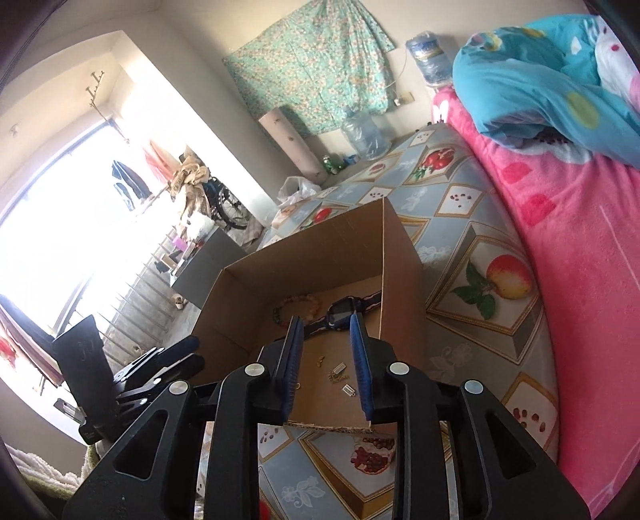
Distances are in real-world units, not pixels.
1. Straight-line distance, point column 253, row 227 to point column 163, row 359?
2.06 meters.
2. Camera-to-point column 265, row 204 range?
1.97 meters.
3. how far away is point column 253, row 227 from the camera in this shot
2.17 meters.
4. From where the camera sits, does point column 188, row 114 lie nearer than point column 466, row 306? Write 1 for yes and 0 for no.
0
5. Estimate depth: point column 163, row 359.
0.21 meters.
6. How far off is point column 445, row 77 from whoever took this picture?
1.18 meters.
